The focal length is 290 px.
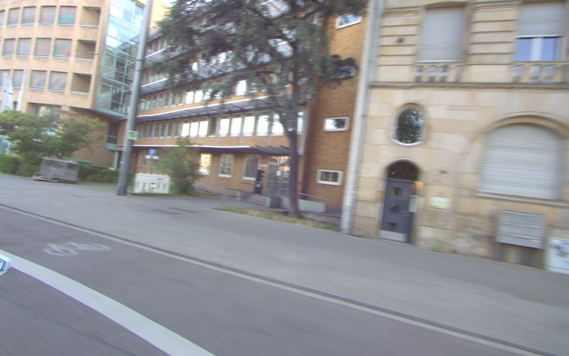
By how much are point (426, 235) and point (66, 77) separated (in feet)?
125

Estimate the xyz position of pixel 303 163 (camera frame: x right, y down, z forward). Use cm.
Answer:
(106, -134, 1806)

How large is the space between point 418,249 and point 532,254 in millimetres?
3473

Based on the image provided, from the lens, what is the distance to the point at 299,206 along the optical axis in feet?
52.6

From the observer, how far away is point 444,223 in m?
9.74

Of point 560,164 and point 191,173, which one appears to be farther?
point 191,173

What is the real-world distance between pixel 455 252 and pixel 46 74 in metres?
41.5

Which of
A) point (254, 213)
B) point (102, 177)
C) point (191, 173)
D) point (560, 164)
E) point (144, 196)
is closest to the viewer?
point (560, 164)

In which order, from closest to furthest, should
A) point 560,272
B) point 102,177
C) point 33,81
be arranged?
point 560,272, point 102,177, point 33,81

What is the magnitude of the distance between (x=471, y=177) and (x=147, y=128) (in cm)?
3228

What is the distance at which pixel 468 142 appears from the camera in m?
9.83

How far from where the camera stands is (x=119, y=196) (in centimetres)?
1325

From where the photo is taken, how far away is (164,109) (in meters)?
30.5

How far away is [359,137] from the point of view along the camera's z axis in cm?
1101

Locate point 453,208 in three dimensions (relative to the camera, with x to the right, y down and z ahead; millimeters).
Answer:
(5644, 712, 9843)

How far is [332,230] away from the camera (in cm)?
1140

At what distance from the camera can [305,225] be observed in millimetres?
11708

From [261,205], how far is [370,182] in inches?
312

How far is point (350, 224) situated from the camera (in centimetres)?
1079

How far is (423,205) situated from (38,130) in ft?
78.5

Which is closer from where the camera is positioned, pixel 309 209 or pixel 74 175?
pixel 309 209

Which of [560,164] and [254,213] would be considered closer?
[560,164]

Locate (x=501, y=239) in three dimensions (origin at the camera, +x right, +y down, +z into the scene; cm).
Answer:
(680, 163, 921)
